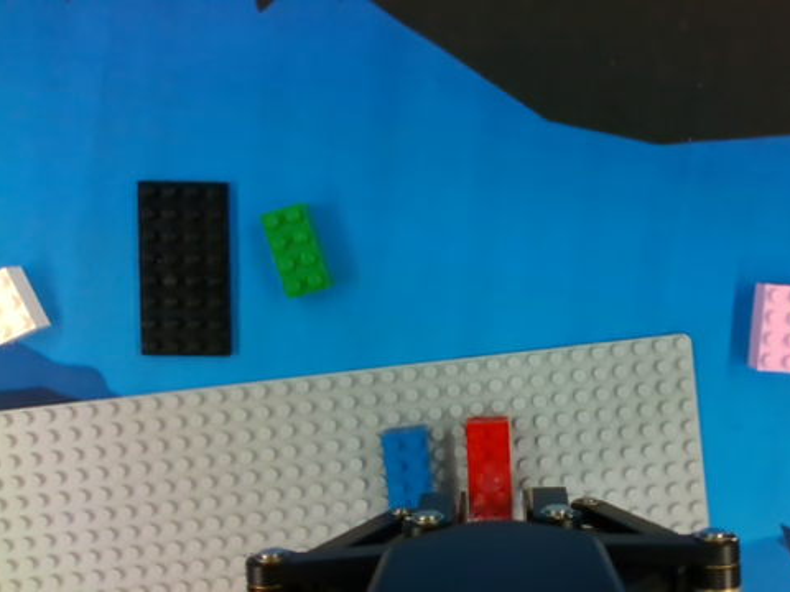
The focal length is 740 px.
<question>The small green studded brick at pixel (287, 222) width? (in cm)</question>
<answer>roughly 1.7 cm</answer>
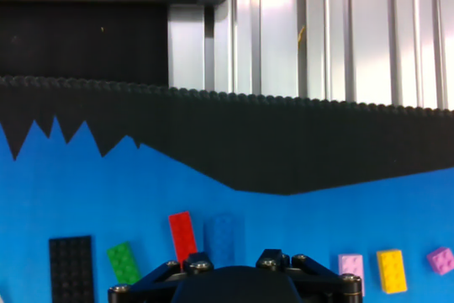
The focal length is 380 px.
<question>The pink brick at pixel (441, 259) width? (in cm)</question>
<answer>roughly 2.0 cm</answer>
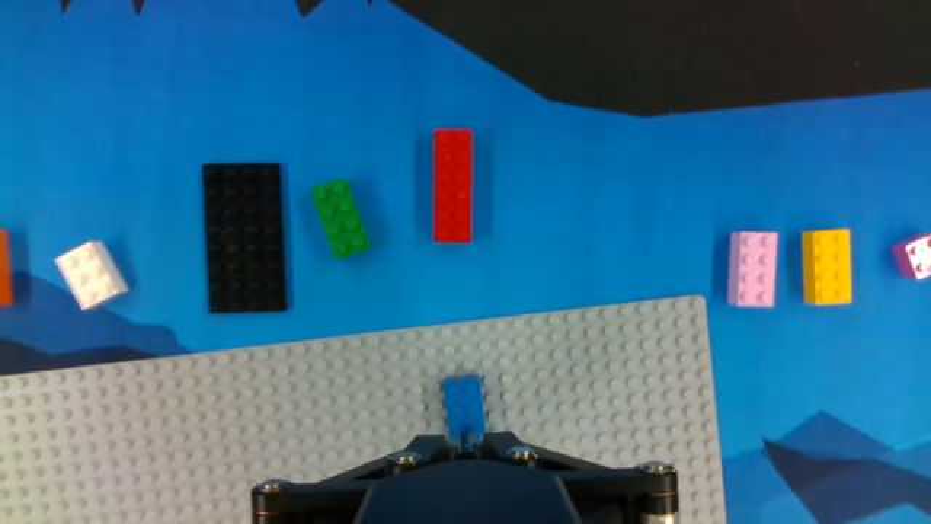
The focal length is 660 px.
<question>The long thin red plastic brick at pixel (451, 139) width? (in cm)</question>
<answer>roughly 1.6 cm</answer>
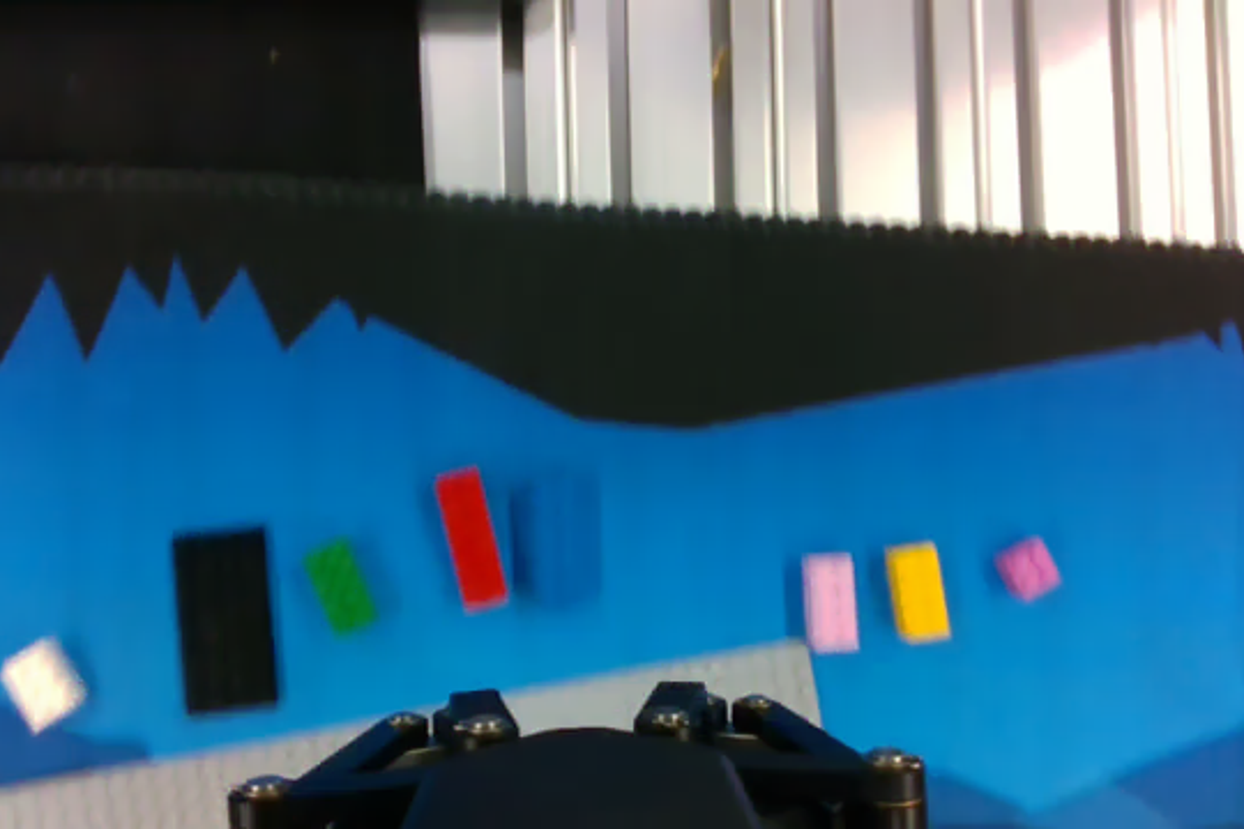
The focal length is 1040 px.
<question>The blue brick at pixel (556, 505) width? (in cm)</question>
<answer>roughly 3.3 cm</answer>
